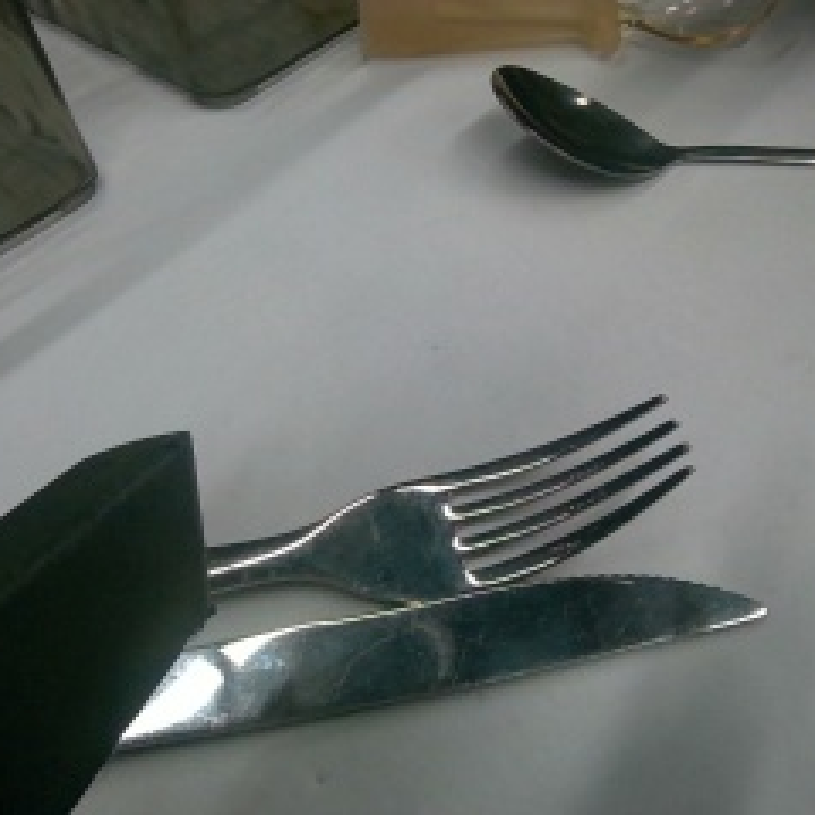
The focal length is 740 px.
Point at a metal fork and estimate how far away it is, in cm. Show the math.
Location: (388, 551)
Opposite edges: (436, 478), (472, 588)
Apparent size = √((472 − 436)² + (588 − 478)²) = 116 px
Real size ≈ 2.2 cm
Depth = focal length × real size / apparent size = 740 × 2.2 / 116 = 14.0 cm
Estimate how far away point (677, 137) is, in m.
0.208
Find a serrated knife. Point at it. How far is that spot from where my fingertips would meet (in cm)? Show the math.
Where the fingertips would meet: pixel (555, 456), depth ≈ 11.4 cm
Serrated knife: pixel (310, 670), depth ≈ 11.7 cm
Ahead = object depth − fingertip depth = 11.7 − 11.4 = 0.3 cm
Right of the fingertips ≈ -3.9 cm
Down from the fingertips ≈ 3.5 cm
Total distance = √(ahead² + right² + down²) = √(0.3² + (-3.9)² + 3.5²) = 5.2 cm
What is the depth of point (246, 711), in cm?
11.3
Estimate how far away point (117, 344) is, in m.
0.156
